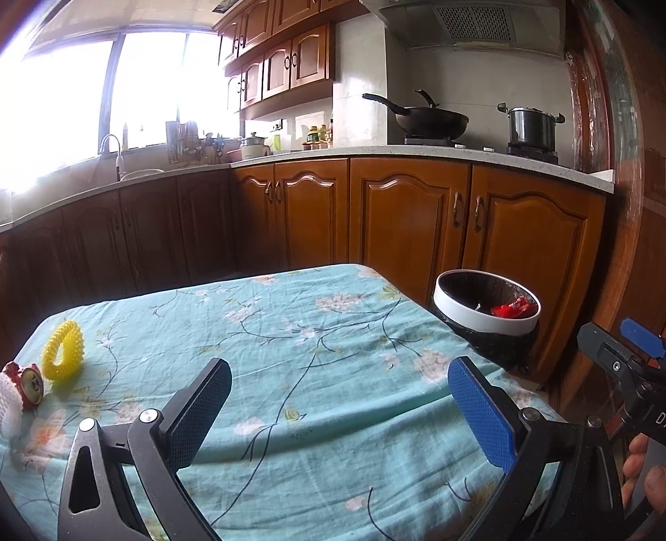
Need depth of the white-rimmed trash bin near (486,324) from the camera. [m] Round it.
Seen from the camera, the white-rimmed trash bin near (486,324) lies at a depth of 0.32 m.
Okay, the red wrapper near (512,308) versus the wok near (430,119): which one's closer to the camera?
The nearer to the camera, of the red wrapper near (512,308) and the wok near (430,119), is the red wrapper.
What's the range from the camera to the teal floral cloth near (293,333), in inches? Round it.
The teal floral cloth near (293,333) sits 14 in from the camera.
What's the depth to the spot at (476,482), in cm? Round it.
The distance from the camera to the spot at (476,482) is 14 cm.
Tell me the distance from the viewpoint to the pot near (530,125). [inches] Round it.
The pot near (530,125) appears at a camera distance of 26 in.
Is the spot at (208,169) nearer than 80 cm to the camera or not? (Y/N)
N.
